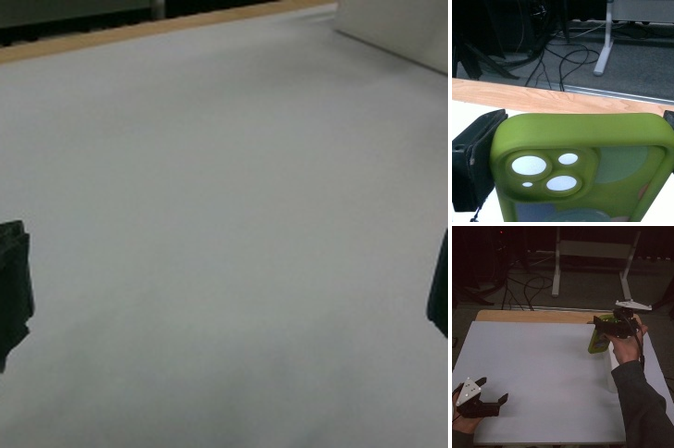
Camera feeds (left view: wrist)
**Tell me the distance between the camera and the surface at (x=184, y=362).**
Around 163 millimeters.

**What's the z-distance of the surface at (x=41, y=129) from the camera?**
279 millimeters or so.

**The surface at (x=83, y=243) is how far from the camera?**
Approximately 205 millimeters.

